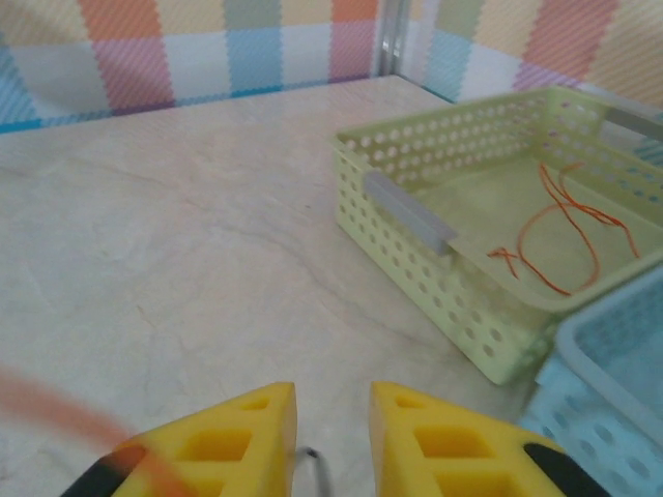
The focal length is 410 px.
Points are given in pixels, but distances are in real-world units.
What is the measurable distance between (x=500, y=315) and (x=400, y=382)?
0.240 feet

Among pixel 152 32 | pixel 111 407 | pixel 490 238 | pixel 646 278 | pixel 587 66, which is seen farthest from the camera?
pixel 152 32

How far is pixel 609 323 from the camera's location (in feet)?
0.659

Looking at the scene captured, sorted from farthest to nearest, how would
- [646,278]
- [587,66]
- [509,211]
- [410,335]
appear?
[587,66] → [509,211] → [410,335] → [646,278]

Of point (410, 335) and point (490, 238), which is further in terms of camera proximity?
point (490, 238)

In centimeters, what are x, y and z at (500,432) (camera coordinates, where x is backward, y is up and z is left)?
(-6.6, -3.0, -2.9)

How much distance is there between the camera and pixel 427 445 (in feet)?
0.229

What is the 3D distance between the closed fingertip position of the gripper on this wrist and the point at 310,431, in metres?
0.144

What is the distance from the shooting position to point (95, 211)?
36.2 centimetres

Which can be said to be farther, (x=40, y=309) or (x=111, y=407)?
(x=40, y=309)

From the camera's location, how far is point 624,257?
0.338 metres

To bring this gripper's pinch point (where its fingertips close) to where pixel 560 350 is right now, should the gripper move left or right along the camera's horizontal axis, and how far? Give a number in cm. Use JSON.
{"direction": "right", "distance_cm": 9.5}

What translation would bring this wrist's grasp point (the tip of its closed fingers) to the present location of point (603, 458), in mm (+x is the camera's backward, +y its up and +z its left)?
(-80, -54, -117)

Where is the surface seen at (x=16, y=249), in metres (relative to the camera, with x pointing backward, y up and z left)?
(-0.321, 0.001, 0.247)

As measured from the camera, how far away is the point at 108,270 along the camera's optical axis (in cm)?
30.7

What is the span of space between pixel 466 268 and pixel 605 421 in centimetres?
9.3

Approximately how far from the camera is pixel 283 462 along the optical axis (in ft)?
0.239

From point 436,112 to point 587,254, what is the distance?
6.94 inches

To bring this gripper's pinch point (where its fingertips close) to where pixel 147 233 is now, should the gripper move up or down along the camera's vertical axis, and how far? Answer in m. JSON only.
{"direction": "up", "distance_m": 0.049}

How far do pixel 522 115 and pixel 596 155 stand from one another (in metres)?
0.083

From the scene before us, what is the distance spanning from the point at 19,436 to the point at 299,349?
157 millimetres

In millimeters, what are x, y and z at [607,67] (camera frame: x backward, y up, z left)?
(-434, 196, -303)

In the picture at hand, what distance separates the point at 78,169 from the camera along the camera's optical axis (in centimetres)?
41.7

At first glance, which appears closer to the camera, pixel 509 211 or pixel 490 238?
pixel 490 238

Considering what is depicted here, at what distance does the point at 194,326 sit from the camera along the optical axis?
272 mm

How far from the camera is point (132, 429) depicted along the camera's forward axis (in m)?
0.218

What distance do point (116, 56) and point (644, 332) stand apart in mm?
631
